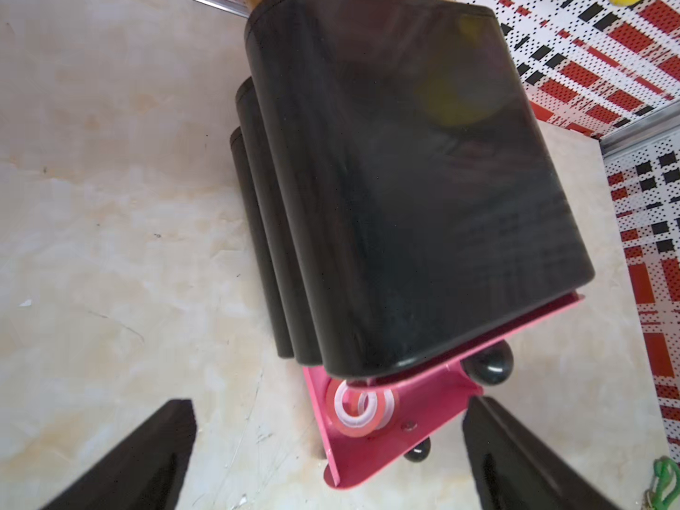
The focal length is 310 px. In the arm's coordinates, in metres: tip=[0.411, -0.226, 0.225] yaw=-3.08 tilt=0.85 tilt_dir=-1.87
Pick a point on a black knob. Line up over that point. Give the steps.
Black knob: at (487, 366)
Where the gripper would land: (239, 368)
Gap right in the image ≈ 0.120 m
Gap up in the image ≈ 0.008 m
Image right, in the arm's axes = (cos(yaw), sin(yaw)) = (cos(-3.08), sin(-3.08)) = (-0.998, -0.062)
Image up, in the arm's axes = (-sin(yaw), cos(yaw)) = (0.062, -0.998)
Move = gap right × image right + gap up × image up = 0.120 × (-0.998, -0.062) + 0.008 × (0.062, -0.998) = (-0.119, -0.015) m
Goal = tip + move = (0.411, -0.226) + (-0.119, -0.015) = (0.292, -0.241) m
Distance to move = √((-0.119)² + (-0.015)²) = 0.120 m
Lined up before the move (within 0.02 m)? 0.120 ≥ 0.02, so no
